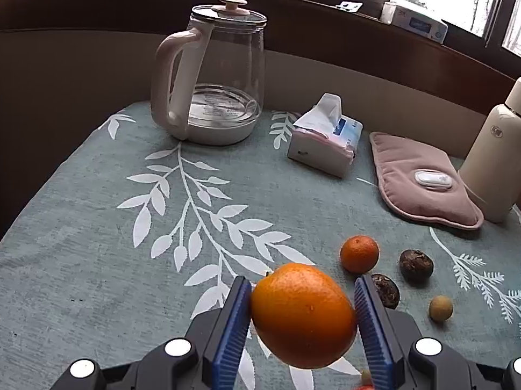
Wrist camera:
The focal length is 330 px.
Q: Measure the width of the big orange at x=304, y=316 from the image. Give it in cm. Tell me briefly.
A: 3.4 cm wide.
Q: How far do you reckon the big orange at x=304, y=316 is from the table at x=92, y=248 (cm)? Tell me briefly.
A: Just about 24.5 cm.
